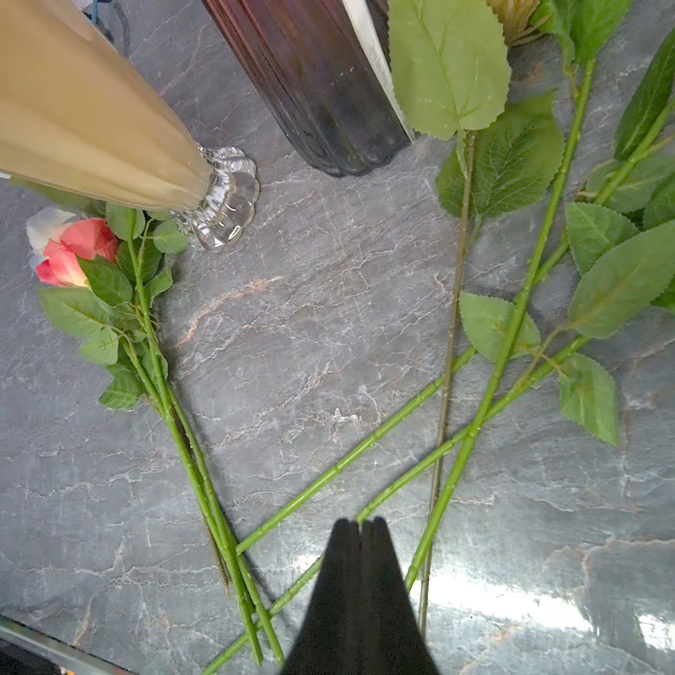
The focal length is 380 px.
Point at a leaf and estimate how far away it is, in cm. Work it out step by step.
Location: (446, 38)
Opposite edges: (392, 69), (510, 69)
Span in the image = 510 - 392 = 118 px
Real span ≈ 6.7 cm
Depth = focal length × real span / span in the image = 380 × 6.7 / 118 = 21.6 cm
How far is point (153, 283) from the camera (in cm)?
35.4
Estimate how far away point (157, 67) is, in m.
0.422
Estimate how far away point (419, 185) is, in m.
0.270
